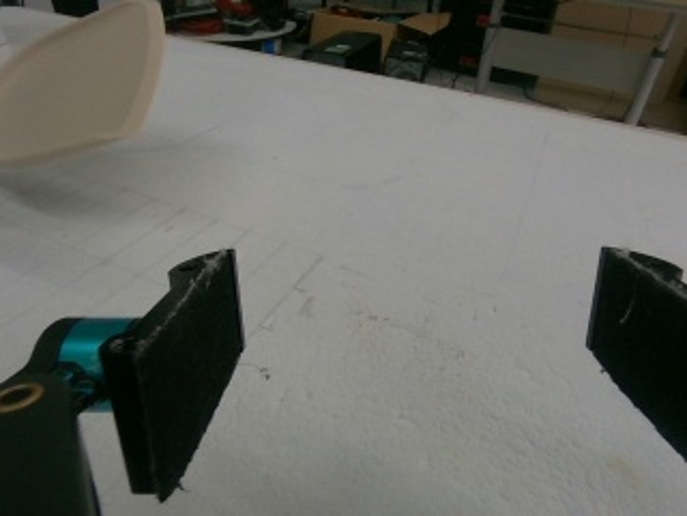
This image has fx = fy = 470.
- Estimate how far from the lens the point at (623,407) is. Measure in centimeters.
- 14.8 centimeters
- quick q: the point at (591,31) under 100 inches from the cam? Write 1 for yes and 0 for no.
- 1
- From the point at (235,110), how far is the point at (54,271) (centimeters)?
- 19.3 centimeters
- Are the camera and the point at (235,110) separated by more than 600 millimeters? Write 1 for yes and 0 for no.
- 0
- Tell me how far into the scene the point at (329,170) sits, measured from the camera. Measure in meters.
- 0.274 meters
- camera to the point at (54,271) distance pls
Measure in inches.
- 7.6 inches
